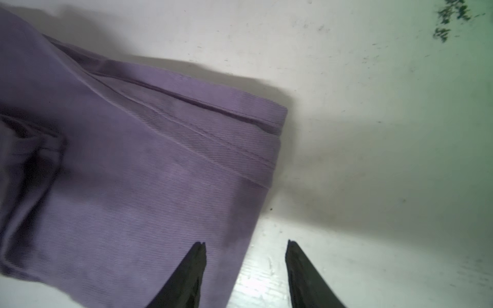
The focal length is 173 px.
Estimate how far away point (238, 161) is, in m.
0.130
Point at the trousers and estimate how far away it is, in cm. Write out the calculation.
Location: (160, 186)
Edges: (65, 294), (145, 66)
Size in pixels = √((145 - 65)² + (294 - 66)²) = 242 px
Physical size ≈ 19.1 cm
Depth = focal length × physical size / size in pixels = 173 × 19.1 / 242 = 13.7 cm
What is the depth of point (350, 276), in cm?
14.2
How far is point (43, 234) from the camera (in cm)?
14.8
